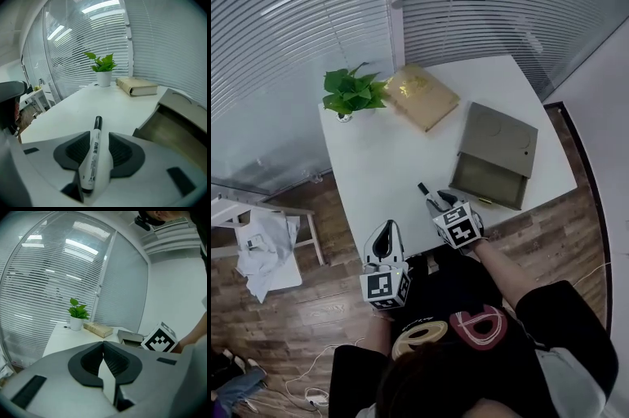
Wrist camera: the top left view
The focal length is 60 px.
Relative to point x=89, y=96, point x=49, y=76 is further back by 0.453 m.
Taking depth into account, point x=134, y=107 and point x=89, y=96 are 0.205 m apart.
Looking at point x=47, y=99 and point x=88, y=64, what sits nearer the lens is point x=88, y=64.
